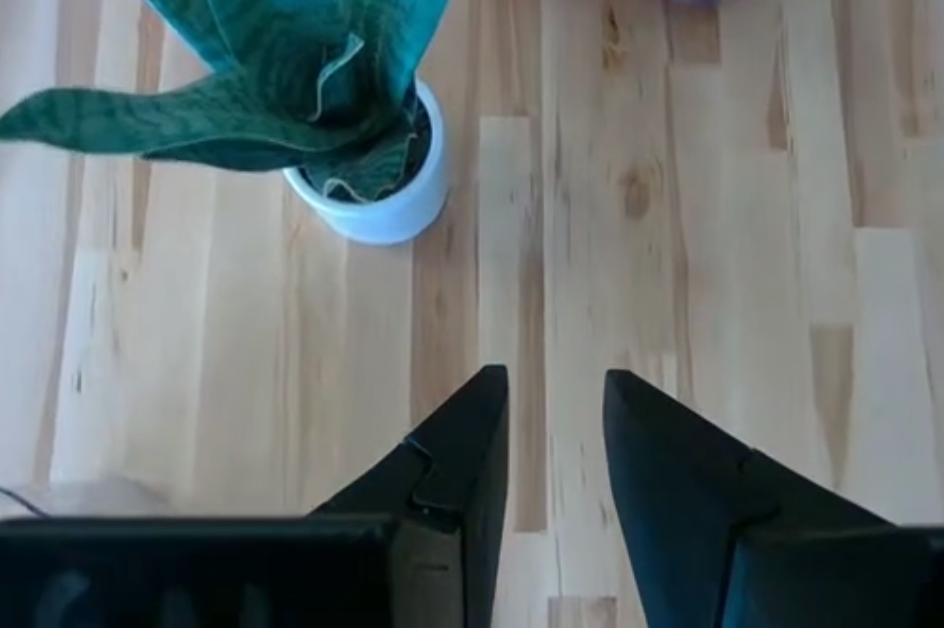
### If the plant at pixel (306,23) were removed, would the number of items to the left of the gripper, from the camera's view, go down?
yes

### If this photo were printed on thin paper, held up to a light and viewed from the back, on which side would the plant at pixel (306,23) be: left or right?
right

